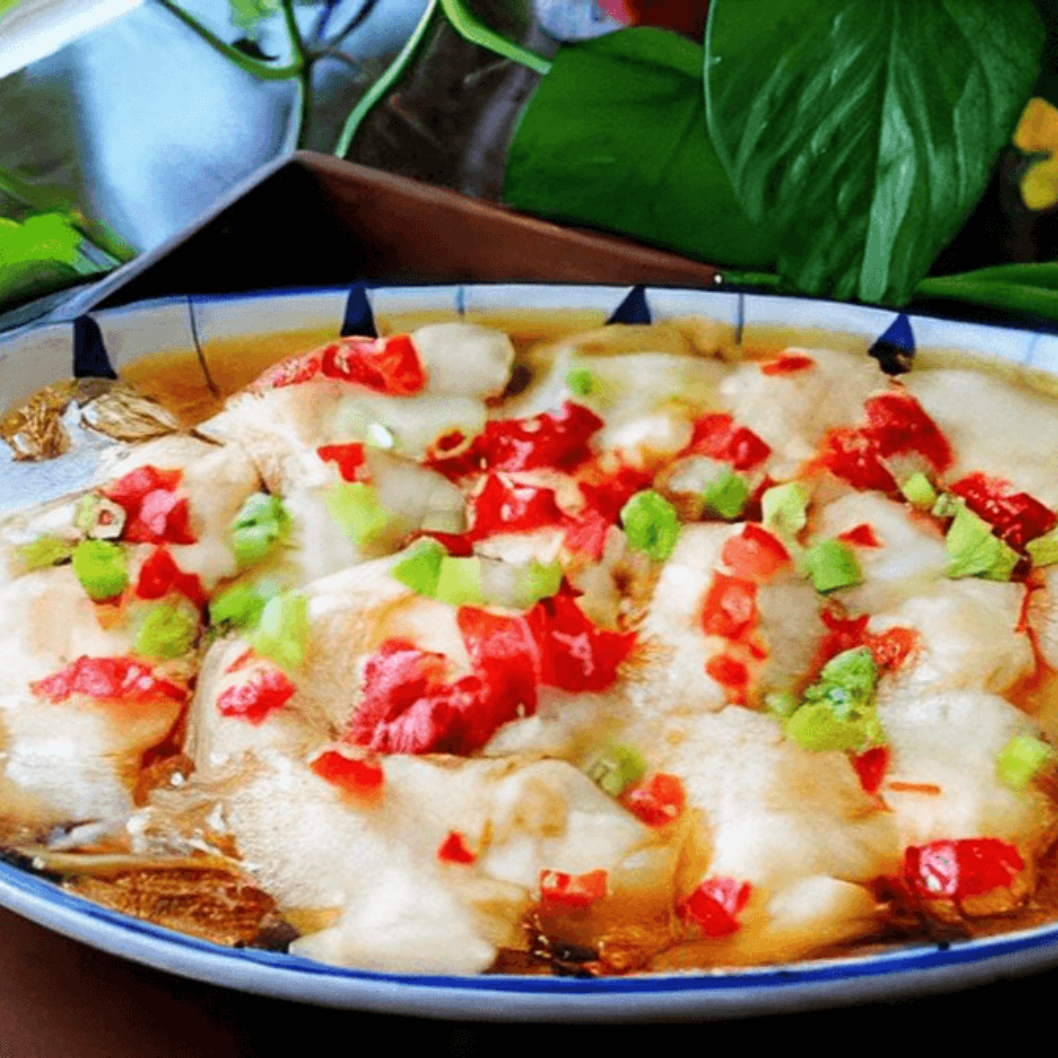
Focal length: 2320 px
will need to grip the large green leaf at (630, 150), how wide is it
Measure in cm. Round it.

about 7 centimeters

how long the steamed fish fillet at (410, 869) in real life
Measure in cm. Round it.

about 6 centimeters

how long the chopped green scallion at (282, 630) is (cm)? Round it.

about 1 centimeter

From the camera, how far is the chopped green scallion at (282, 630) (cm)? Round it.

about 36 centimeters

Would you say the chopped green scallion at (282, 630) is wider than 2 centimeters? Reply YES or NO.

NO

